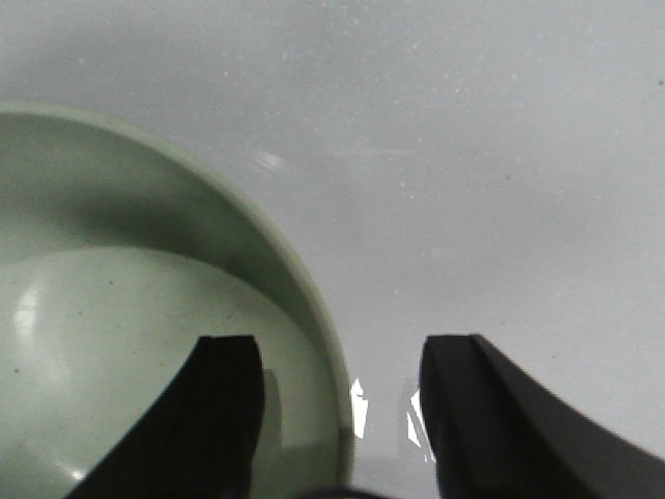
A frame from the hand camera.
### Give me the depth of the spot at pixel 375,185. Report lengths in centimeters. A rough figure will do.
About 15 centimeters

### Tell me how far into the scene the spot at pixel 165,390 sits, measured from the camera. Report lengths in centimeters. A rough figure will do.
About 9 centimeters

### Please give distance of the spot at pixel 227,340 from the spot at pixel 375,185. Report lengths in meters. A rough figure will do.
About 0.07 meters

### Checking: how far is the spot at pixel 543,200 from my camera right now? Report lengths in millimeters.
About 152 millimeters

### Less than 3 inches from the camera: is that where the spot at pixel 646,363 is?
No

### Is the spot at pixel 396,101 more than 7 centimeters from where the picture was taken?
Yes

